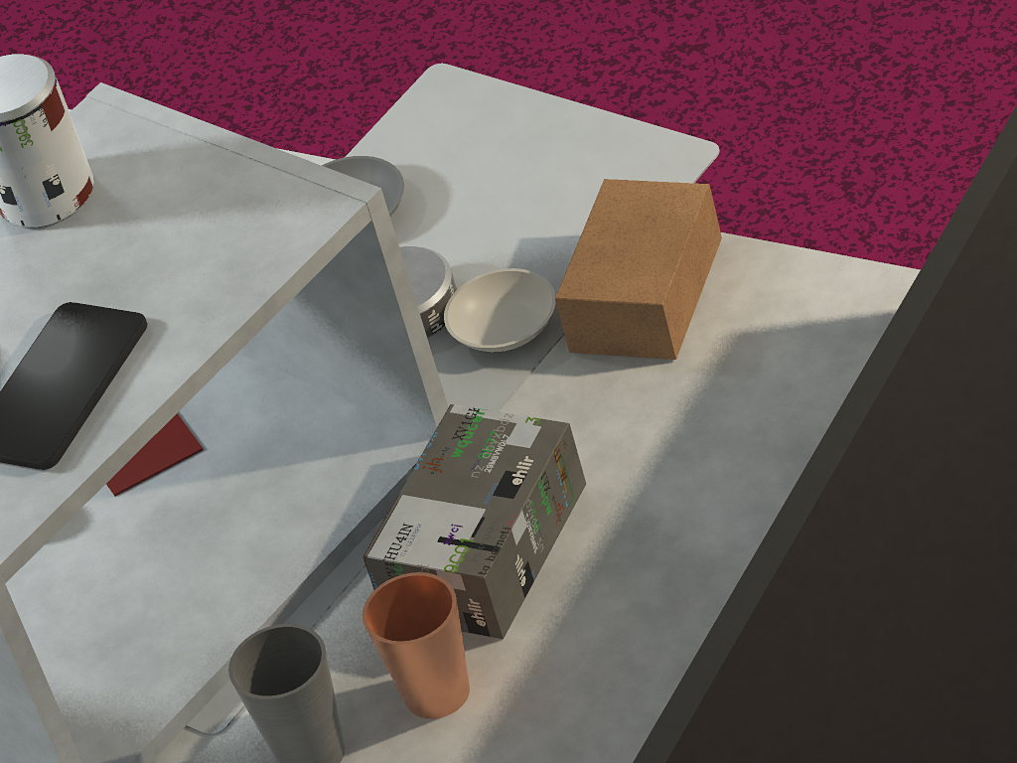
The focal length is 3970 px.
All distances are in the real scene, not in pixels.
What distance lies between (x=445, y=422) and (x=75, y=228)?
30.9cm

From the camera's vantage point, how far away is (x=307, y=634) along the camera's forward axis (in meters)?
2.781

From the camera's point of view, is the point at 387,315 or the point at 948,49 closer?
the point at 387,315

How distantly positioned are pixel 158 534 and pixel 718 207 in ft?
4.008

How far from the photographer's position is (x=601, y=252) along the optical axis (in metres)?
3.059

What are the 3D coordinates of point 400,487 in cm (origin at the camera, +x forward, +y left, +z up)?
(299.1, 8.1, -8.0)

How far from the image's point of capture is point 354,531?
2.962m

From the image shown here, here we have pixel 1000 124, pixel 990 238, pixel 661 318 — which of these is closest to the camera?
pixel 990 238

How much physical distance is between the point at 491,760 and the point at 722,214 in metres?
1.374

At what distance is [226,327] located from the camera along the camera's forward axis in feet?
9.125

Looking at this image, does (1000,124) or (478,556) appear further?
(1000,124)

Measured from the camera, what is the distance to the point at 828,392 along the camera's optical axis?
2986mm

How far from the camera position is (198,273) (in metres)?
2.829

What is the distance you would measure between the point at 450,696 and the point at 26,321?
0.403 metres

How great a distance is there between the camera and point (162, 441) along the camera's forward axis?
10.067ft

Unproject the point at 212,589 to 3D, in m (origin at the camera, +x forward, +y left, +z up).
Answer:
(2.945, 0.220, -0.154)

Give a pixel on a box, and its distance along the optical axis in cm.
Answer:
(639,268), 303.7 cm

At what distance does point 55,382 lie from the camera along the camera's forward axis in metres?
2.764
